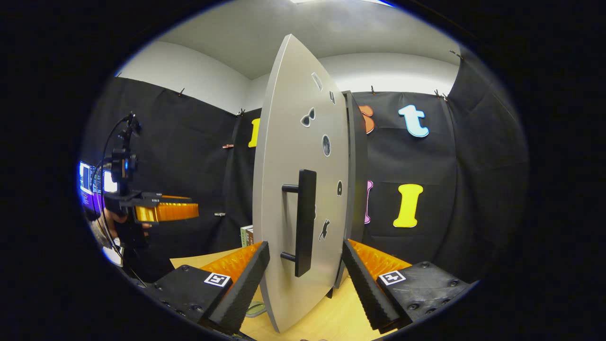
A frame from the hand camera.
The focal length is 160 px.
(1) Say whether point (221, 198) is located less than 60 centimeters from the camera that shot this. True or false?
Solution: False.
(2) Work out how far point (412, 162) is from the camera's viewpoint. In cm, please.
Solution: 73.2 centimeters.
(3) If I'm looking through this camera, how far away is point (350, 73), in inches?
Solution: 44.5 inches.
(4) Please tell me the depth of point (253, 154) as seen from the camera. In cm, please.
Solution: 118.4 centimeters.
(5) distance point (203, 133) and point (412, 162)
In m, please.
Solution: 1.584 meters.
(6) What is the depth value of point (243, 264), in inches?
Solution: 3.8 inches.
